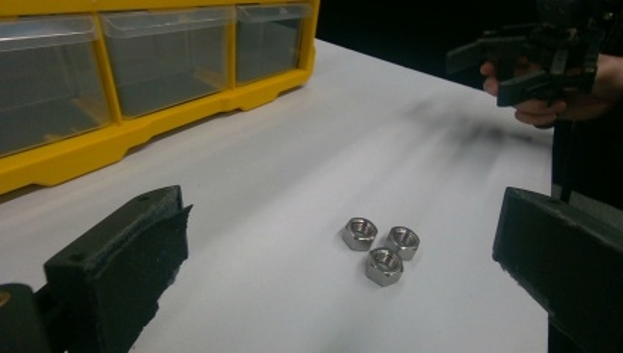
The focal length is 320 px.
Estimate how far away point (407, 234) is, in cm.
22.2
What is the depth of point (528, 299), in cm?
21.3
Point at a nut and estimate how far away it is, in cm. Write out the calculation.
Location: (385, 269)
Edge pixels: (384, 247), (384, 286)
Size in pixels = 286 − 247 = 39 px
Physical size ≈ 2.4 cm
Depth = focal length × physical size ÷ size in pixels = 320 × 2.4 ÷ 39 = 19.7 cm
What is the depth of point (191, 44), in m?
0.28
